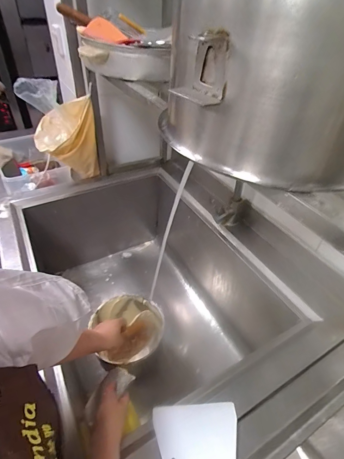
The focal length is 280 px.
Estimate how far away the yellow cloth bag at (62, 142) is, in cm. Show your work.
Opposite edges: (86, 95), (86, 179)
Real size: about 29.0 cm
Size in pixels = 179 - 95 = 84 px
Depth = focal length * real size / size in pixels = 280 * 29.0 / 84 = 96.7 cm
